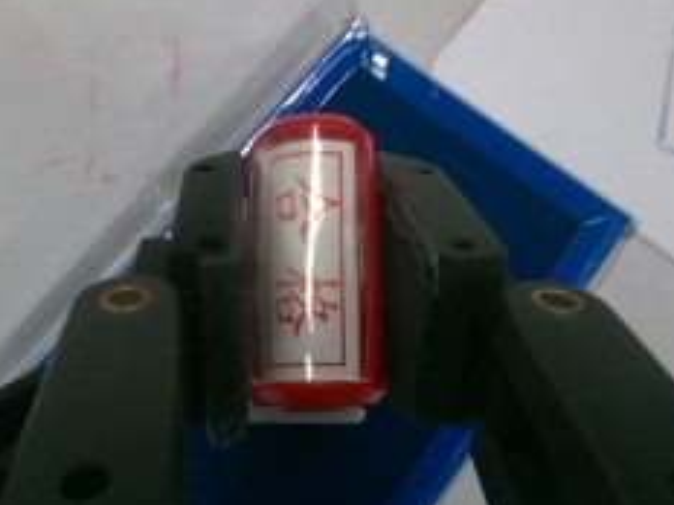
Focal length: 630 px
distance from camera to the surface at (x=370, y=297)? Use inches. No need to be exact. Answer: around 4 inches
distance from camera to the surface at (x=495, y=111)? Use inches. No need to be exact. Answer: around 7 inches
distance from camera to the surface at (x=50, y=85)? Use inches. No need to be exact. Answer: around 7 inches
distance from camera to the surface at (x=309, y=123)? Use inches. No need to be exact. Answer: around 4 inches
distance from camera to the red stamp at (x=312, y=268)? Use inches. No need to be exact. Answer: around 4 inches
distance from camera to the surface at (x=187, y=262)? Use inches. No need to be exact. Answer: around 3 inches
